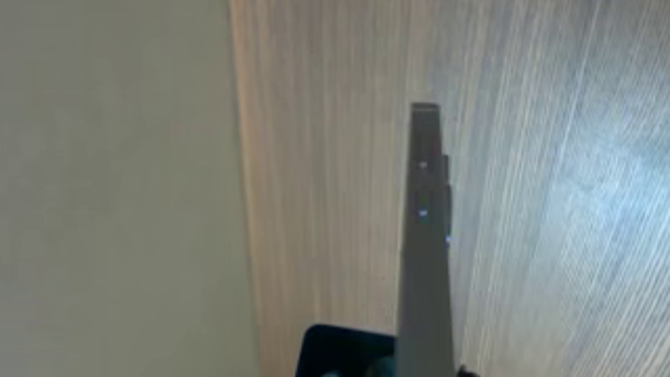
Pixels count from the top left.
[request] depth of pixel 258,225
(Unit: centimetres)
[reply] Close to 65.7 centimetres.
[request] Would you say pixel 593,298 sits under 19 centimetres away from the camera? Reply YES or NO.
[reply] NO.
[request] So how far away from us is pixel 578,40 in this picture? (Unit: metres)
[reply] Around 0.325 metres.
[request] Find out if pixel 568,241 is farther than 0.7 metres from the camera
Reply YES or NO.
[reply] NO.
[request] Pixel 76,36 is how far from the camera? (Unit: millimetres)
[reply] Roughly 456 millimetres from the viewpoint.
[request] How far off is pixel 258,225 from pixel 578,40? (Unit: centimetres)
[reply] About 39.7 centimetres.
